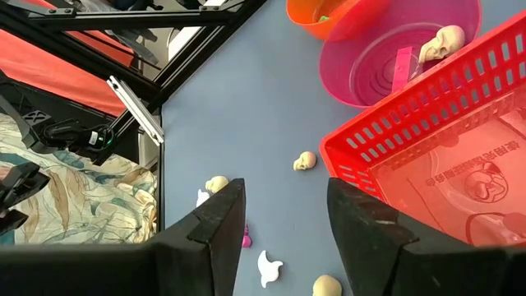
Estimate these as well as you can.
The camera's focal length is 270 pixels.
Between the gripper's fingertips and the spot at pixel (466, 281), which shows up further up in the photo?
The gripper's fingertips.
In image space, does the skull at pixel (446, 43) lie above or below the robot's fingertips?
Above.
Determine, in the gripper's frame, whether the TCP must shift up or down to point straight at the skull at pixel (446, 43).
Up.
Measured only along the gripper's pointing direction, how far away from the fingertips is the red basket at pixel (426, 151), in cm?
9.4 centimetres.
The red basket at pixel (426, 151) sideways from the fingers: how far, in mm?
116 millimetres to the right.
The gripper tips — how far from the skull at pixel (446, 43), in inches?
7.5 inches.
